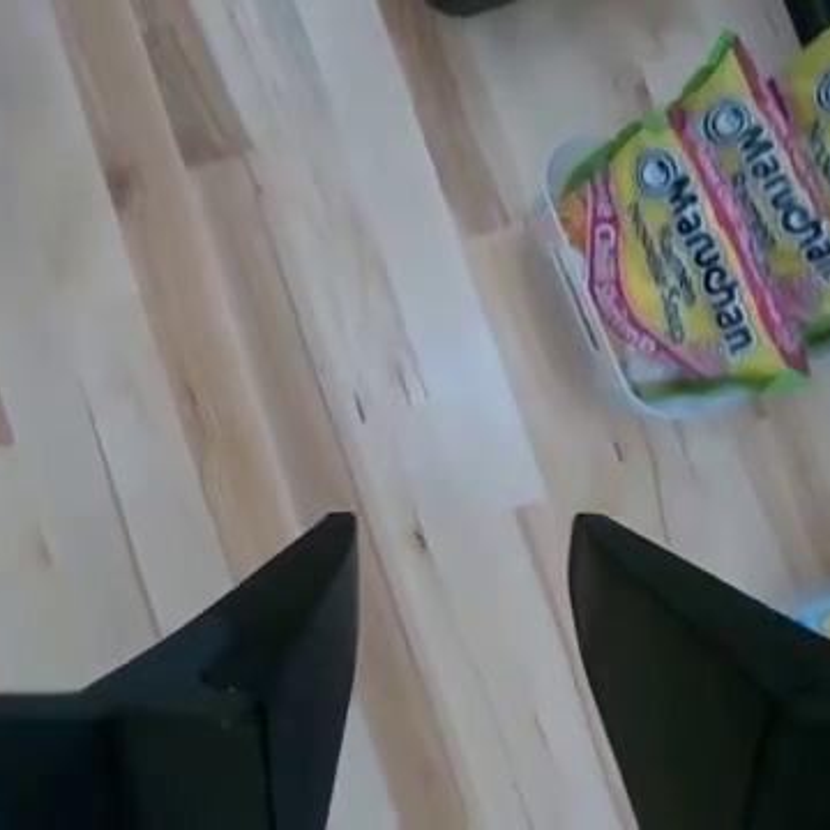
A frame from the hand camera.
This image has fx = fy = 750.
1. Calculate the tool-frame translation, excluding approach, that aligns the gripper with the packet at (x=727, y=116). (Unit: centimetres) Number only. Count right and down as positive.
14, -7
